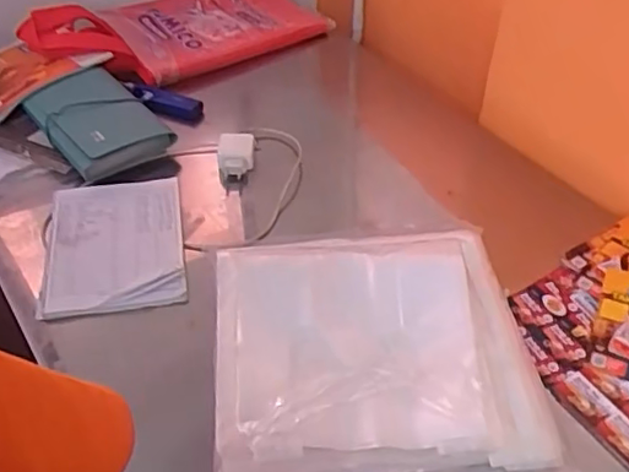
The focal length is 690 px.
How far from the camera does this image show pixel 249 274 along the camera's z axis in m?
0.77

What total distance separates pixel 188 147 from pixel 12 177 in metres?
0.26

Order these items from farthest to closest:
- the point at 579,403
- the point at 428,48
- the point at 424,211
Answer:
1. the point at 428,48
2. the point at 424,211
3. the point at 579,403

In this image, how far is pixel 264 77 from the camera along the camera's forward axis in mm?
1219

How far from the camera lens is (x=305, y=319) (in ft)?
2.41

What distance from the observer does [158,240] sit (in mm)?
845

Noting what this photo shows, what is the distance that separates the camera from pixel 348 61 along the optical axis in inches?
48.49

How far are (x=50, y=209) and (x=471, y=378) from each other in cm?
59.0

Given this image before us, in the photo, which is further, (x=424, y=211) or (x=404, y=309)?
(x=424, y=211)

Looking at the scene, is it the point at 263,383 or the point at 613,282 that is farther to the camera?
the point at 613,282

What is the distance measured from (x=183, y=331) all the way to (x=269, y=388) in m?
0.16

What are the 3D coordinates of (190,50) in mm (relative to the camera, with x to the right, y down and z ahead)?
(-215, -321, 1184)

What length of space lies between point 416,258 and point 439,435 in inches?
8.00

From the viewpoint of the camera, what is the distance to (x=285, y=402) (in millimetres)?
629

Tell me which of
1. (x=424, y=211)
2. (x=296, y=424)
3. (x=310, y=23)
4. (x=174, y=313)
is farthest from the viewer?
(x=310, y=23)

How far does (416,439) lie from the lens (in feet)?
2.15

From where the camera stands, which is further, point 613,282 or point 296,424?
point 613,282

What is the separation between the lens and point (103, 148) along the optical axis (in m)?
0.93

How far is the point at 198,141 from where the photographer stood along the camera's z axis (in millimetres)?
1069

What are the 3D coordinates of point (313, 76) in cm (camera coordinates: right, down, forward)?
(-0.2, -28.5, 122.3)

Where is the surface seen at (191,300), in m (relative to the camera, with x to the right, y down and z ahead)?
(-0.143, 0.076, 0.802)

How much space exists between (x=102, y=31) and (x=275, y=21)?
0.995ft
